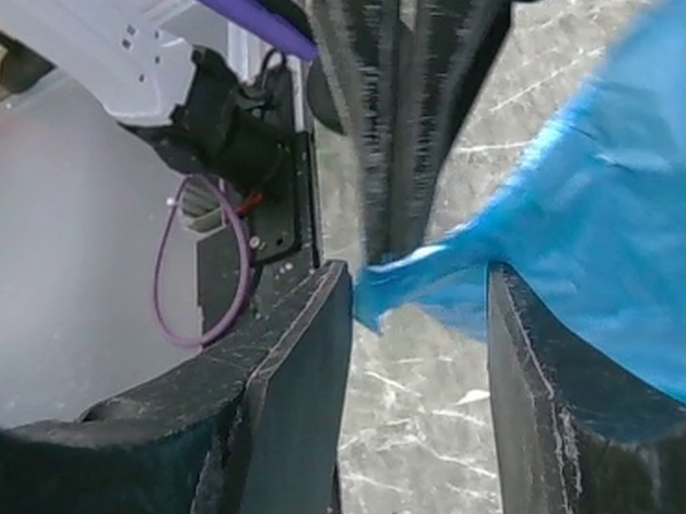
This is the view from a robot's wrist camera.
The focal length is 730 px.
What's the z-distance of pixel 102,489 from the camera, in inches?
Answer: 2.1 inches
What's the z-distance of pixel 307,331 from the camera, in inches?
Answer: 4.3 inches
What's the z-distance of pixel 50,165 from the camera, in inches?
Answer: 35.3 inches
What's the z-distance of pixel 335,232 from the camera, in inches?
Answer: 24.1 inches
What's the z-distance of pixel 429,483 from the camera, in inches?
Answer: 19.4 inches
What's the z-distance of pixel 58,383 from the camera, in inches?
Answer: 29.8 inches
